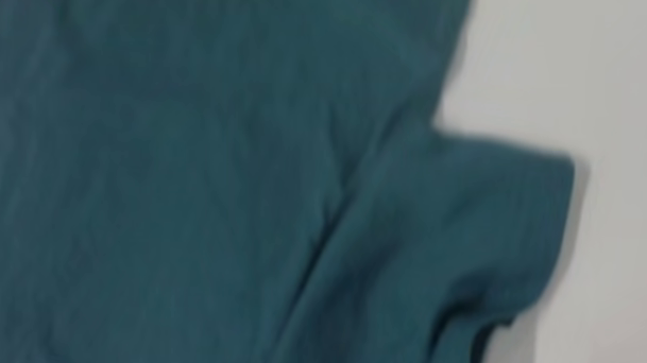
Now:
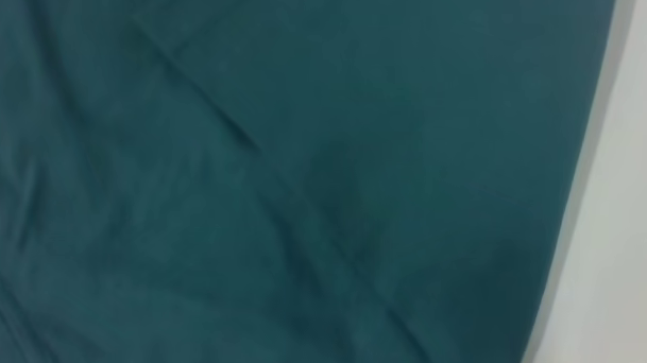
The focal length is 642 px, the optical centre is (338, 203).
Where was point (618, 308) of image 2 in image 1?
out of view
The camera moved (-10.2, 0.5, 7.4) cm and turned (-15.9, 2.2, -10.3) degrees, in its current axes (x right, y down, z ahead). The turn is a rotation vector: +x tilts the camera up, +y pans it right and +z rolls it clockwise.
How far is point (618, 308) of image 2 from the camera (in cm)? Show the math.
Same point in image 1: out of view, so can't triangulate
Depth ~ 21.9 cm
